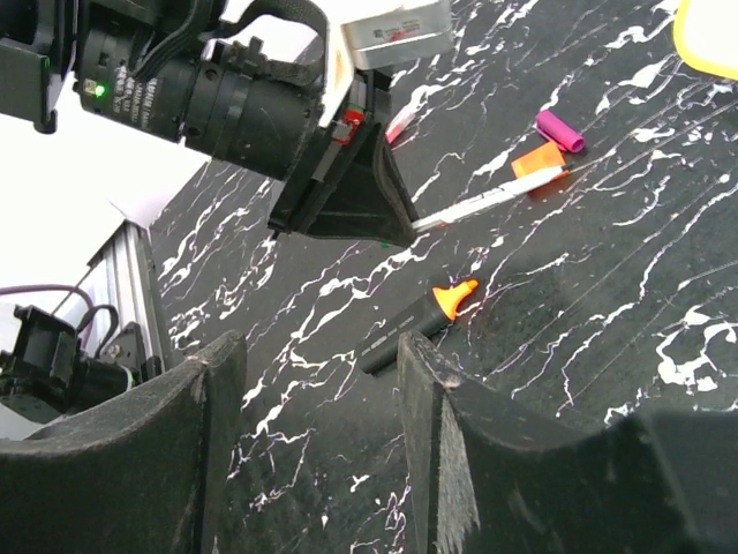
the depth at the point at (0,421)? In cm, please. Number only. 68.4
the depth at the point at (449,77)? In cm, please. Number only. 45.1
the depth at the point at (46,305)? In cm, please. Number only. 75.3
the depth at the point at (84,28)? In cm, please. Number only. 20.8
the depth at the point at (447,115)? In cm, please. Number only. 43.0
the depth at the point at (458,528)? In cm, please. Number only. 7.4
